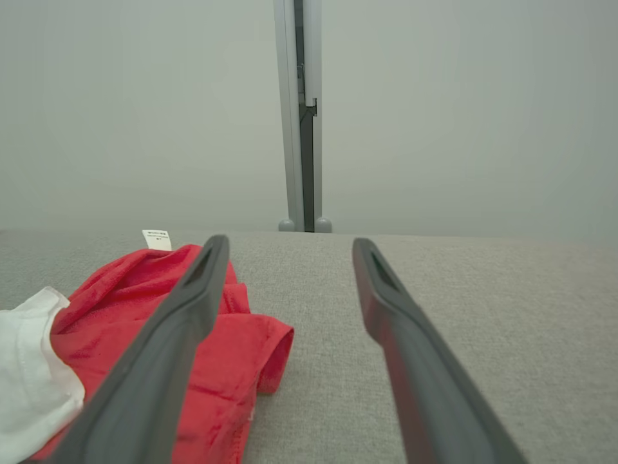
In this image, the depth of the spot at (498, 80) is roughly 58.3 cm.
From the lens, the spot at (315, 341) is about 23.4 cm away.
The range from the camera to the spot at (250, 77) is 62.2 cm.
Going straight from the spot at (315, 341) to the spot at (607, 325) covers 23.0 cm.
